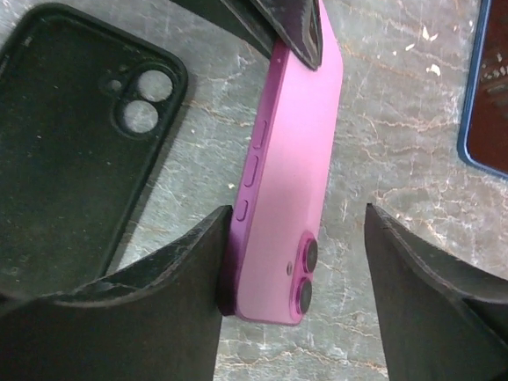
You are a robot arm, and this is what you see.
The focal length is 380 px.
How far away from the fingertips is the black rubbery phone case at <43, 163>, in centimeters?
About 11.8cm.
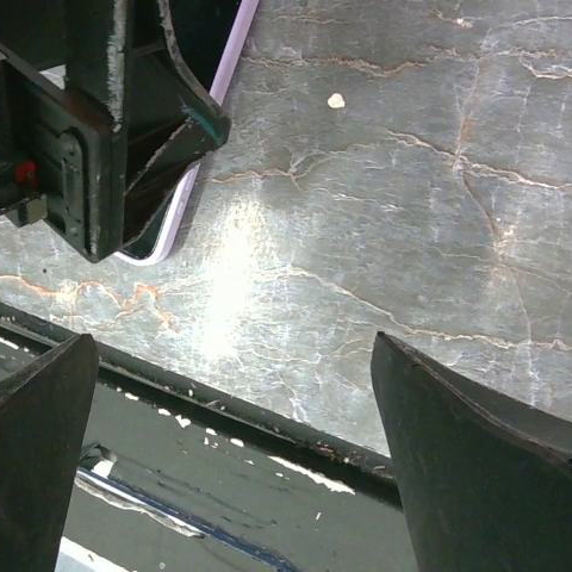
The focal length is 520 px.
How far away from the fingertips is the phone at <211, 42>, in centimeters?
About 14.4cm.
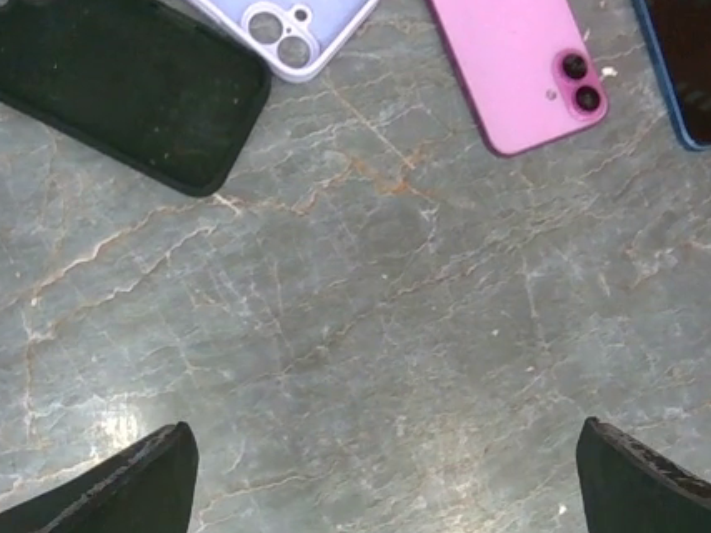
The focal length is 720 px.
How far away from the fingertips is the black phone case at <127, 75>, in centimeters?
About 27.0cm.
